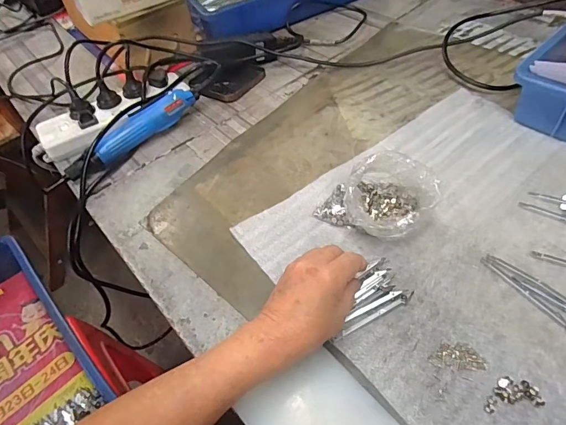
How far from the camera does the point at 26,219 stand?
3.931 feet

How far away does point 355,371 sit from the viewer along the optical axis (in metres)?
0.352

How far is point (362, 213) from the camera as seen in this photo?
1.329ft

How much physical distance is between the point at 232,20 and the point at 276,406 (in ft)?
2.058

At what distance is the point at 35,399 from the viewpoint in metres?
0.525

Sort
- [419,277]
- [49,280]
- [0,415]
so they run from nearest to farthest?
1. [419,277]
2. [0,415]
3. [49,280]

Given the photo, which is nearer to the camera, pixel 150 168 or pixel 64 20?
pixel 150 168

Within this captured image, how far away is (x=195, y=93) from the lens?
59.4 cm

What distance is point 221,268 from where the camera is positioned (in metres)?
0.437

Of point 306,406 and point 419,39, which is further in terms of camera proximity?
point 419,39

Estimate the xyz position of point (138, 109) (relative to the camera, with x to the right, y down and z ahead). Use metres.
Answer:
(-0.205, -0.146, 0.565)

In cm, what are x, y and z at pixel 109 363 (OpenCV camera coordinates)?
(-25.8, 22.4, 59.4)

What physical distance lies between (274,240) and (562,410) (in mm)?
296

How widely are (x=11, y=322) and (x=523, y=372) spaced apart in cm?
66.8

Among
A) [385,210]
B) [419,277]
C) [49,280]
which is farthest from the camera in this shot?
[49,280]

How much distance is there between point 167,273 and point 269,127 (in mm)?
262

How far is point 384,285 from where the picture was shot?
1.300ft

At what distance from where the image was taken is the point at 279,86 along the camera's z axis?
640 mm

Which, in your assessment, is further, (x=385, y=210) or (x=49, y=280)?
(x=49, y=280)

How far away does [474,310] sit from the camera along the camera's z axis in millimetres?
379

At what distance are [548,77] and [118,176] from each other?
54.6 cm

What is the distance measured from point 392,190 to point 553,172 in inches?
7.53

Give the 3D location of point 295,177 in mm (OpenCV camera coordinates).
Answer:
(16, -45, 519)
